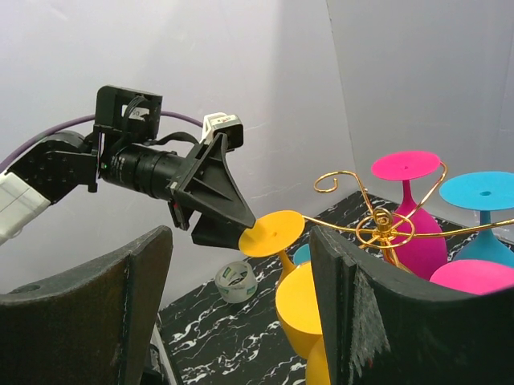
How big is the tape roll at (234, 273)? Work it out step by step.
Actual size ≈ 8.8 cm
Opposite edges: (219, 290), (253, 274)
Size in pixels = √((253 − 219)² + (290 − 274)²) = 38 px
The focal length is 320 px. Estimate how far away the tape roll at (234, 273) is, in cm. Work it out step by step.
Distance = focal length × actual size ÷ size in pixels = 320 × 8.8 ÷ 38 = 74.1 cm
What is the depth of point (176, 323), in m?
0.738
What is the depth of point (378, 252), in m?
0.739
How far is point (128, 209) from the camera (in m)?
0.734
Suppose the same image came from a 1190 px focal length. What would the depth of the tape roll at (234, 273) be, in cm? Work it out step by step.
Distance = focal length × actual size ÷ size in pixels = 1190 × 8.8 ÷ 38 = 275.6 cm
